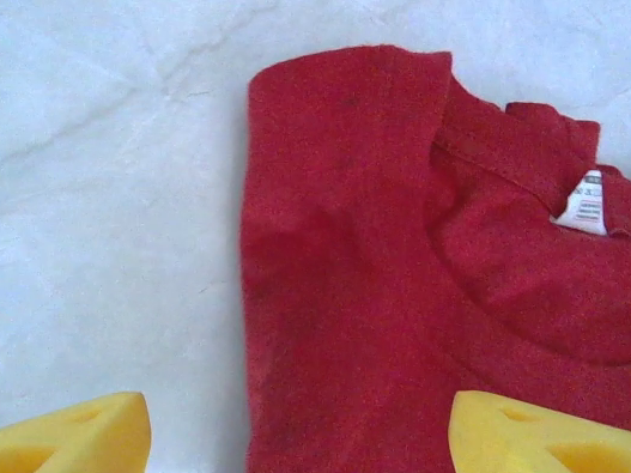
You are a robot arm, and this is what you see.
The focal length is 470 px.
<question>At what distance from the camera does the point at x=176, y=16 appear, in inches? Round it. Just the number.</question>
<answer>6</answer>
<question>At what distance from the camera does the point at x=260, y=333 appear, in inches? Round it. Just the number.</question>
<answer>6</answer>
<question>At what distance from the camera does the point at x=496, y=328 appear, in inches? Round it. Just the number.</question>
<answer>7</answer>
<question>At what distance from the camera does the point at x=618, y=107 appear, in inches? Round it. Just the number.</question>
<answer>9</answer>
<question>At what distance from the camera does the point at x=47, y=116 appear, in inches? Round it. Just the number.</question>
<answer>6</answer>
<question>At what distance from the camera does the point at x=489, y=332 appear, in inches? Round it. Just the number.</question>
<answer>7</answer>
